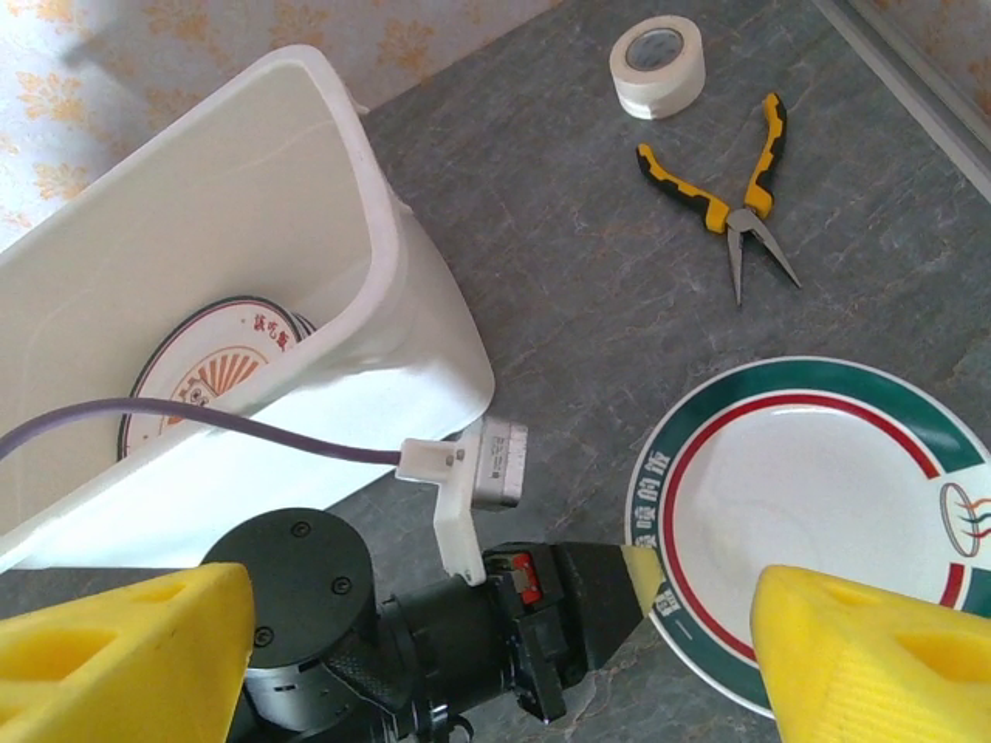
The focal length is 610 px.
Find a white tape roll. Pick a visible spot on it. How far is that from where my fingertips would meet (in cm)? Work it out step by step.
Where the fingertips would meet: at (504, 594), depth ~ 9.3 cm
White tape roll: at (657, 65), depth ~ 44.5 cm
Ahead = object depth - fingertip depth = 44.5 - 9.3 = 35.2 cm
Right of the fingertips ~ 11.5 cm
Down from the fingertips ~ -25.8 cm
Total distance = sqrt(ahead**2 + right**2 + down**2) = sqrt(35.2**2 + 11.5**2 + (-25.8)**2) = 45.1 cm
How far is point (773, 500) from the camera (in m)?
0.33
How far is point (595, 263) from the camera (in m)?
0.44
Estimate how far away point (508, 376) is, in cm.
43.1
